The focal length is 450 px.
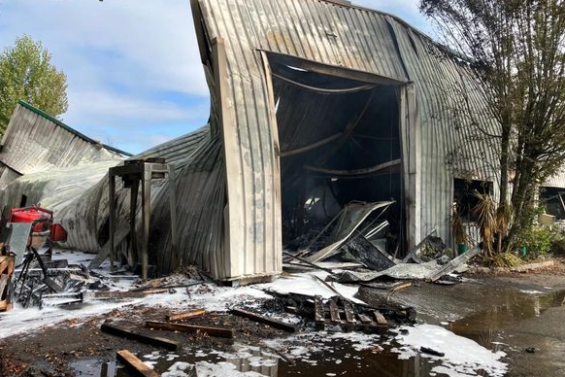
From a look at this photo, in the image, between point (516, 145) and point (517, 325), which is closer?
point (517, 325)

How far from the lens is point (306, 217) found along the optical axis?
14.7 metres

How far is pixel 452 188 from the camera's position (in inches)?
504

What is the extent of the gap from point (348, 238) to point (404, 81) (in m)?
4.35

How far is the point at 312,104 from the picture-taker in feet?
41.3

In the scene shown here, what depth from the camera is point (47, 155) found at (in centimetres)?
2349

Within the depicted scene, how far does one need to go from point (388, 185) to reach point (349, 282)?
19.2ft

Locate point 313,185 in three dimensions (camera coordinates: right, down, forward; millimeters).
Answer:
(1024, -114, 14987)

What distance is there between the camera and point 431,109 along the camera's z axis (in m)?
12.6

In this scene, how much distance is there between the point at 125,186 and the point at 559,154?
1113cm

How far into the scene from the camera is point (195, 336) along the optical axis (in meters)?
5.34

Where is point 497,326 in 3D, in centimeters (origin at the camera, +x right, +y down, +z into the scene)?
(300, 193, 625)

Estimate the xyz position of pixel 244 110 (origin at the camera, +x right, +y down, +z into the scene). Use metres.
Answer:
(-0.75, -1.52, 8.72)

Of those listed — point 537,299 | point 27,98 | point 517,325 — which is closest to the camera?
point 517,325

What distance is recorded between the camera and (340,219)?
504 inches

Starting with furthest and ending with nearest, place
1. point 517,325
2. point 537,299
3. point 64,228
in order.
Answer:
point 64,228 → point 537,299 → point 517,325

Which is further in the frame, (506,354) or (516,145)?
(516,145)

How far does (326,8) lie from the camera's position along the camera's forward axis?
11.1 meters

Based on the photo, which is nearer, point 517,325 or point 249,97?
point 517,325

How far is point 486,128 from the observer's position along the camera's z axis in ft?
48.0

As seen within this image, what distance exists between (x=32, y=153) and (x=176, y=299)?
2022 cm

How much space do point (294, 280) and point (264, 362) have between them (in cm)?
423

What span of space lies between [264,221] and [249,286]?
126cm
